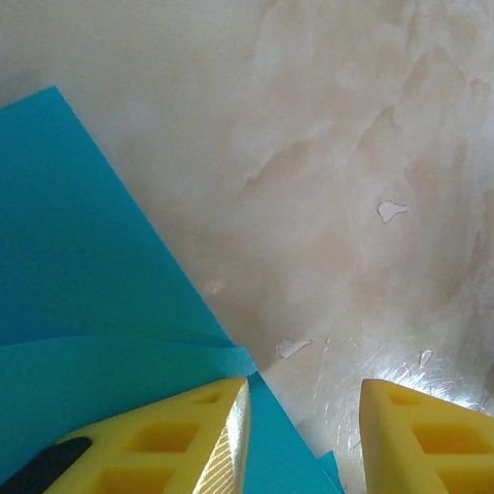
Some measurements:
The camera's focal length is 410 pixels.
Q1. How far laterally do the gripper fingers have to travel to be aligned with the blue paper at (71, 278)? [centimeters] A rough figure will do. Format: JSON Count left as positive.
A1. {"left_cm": 4}

